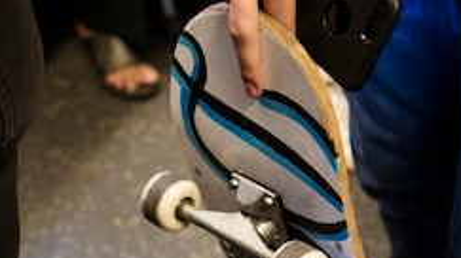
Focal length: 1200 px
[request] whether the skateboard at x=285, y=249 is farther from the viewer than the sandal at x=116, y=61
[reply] no
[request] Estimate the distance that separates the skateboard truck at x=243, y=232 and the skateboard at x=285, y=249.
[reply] 0.08m
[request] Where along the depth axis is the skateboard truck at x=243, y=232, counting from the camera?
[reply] 1.22m
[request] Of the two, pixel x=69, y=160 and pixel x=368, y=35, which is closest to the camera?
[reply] pixel x=368, y=35
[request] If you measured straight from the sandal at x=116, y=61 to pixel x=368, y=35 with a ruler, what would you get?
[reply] 1.45m
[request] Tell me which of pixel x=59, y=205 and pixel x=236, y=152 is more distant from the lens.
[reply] pixel x=59, y=205
